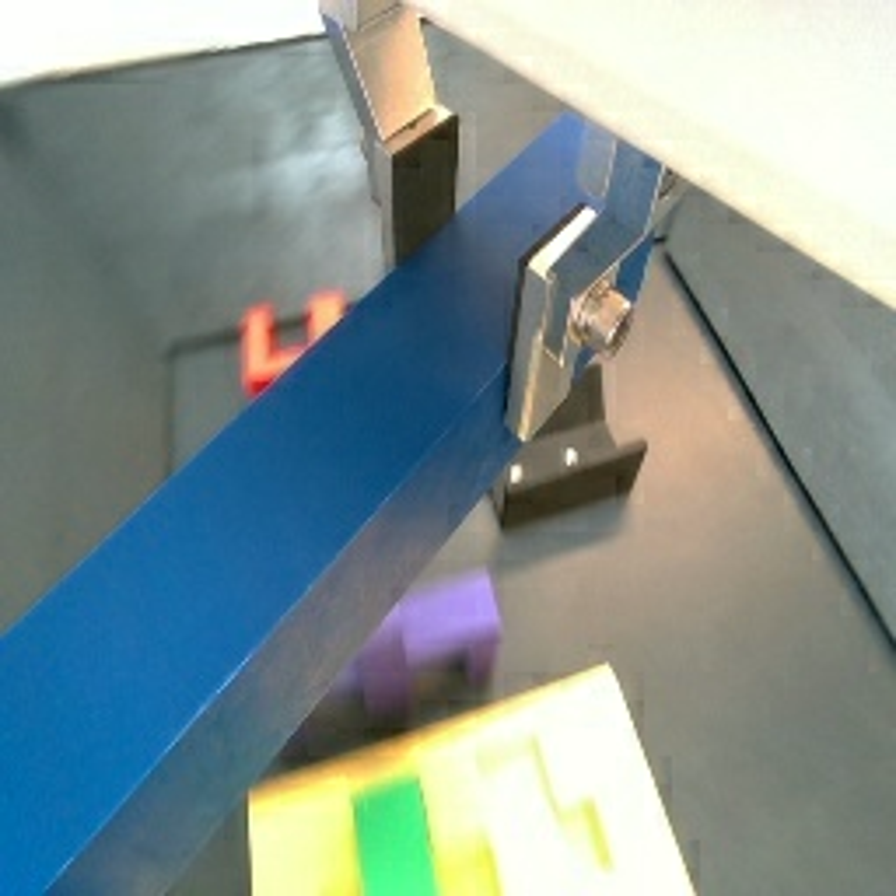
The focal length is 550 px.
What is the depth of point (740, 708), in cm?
39.2
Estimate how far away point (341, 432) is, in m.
0.13
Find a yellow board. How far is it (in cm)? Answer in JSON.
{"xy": [547, 789], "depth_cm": 32.1}
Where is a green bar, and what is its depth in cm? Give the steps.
Location: (390, 820)
Edge pixels: (357, 845), (430, 834)
Size in pixels = sqrt((430 - 357)^2 + (845 - 834)^2) = 74 px
Physical size: about 3.8 cm
Depth = focal length * physical size / size in pixels = 550 * 3.8 / 74 = 28.2 cm
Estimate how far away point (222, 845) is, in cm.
35.3
